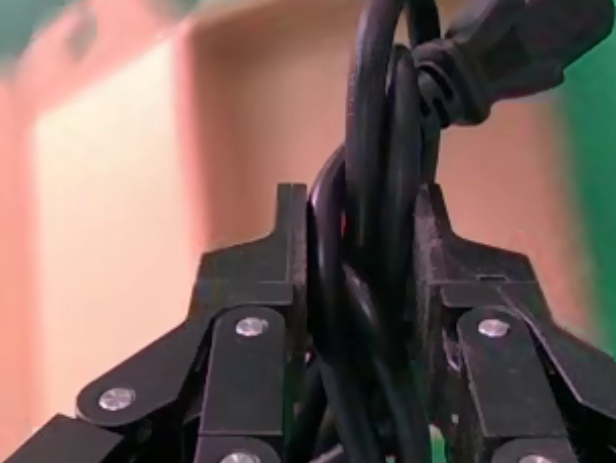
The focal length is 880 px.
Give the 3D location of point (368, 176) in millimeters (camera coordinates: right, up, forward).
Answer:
(11, 10, 156)

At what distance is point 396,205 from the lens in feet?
0.513

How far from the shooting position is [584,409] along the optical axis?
0.109m

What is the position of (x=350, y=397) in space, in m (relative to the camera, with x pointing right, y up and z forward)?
(0.007, -0.029, 0.153)

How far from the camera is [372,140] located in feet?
0.511

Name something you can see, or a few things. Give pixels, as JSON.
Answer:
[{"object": "box", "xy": [120, 180]}]

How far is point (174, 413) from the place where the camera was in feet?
0.361

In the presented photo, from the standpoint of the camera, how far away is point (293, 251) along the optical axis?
143 mm

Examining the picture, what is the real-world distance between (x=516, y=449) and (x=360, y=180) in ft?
0.226

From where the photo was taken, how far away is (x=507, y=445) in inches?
3.84

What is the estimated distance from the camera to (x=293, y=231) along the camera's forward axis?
150 mm

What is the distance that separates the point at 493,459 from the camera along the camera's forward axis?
0.096 metres
